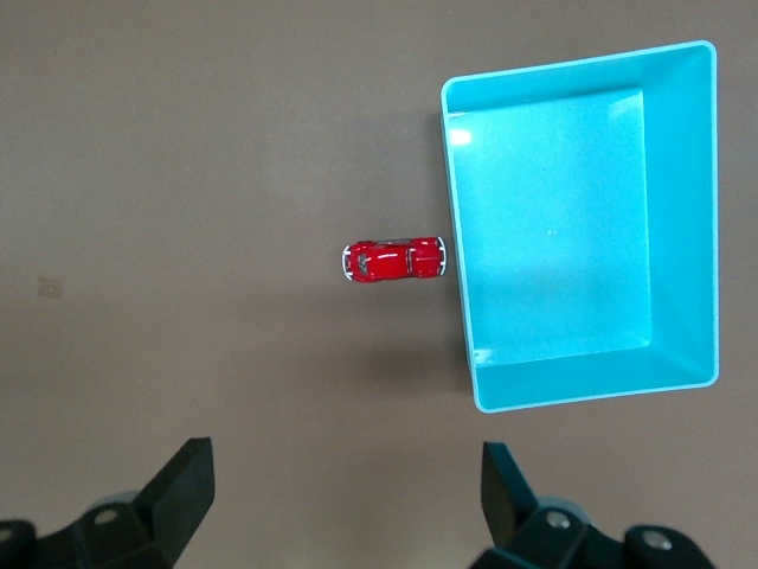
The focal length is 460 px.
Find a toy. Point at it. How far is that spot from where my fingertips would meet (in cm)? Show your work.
Where the fingertips would meet: at (351, 453), depth ~ 16.4 cm
Toy: at (393, 260), depth ~ 49.7 cm
Forward = object depth - fingertip depth = 49.7 - 16.4 = 33.3 cm
Right of the fingertips ~ 2.4 cm
Down from the fingertips ~ -8.8 cm
Straight-line distance = sqrt(forward**2 + right**2 + down**2) = sqrt(33.3**2 + 2.4**2 + (-8.8)**2) = 34.5 cm
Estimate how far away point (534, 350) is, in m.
0.55
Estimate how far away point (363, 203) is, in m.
0.52
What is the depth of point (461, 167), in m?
0.51
